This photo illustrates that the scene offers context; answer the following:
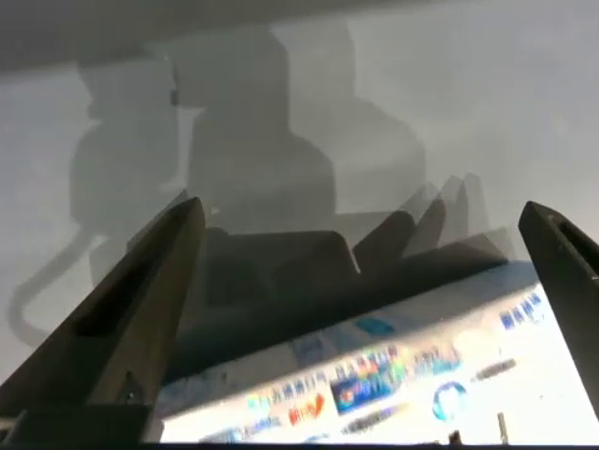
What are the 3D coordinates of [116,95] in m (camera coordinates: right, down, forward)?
(-0.064, -0.045, 0.152)

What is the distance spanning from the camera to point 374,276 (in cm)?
16.2

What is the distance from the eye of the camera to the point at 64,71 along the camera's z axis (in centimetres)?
15.1

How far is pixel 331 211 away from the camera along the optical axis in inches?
6.13

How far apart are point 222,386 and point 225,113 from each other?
0.096 meters

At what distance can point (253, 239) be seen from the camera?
0.507ft

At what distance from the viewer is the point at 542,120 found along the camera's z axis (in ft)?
0.547

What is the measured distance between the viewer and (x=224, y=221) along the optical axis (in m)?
0.154

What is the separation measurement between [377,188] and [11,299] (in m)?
0.130

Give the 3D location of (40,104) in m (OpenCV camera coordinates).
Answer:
(-0.088, -0.041, 0.149)

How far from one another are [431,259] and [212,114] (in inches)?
3.95

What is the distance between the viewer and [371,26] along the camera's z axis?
163 mm

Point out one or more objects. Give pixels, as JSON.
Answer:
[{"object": "box", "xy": [422, 369]}]

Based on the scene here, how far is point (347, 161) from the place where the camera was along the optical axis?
15.7 centimetres

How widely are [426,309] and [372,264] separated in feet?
0.087
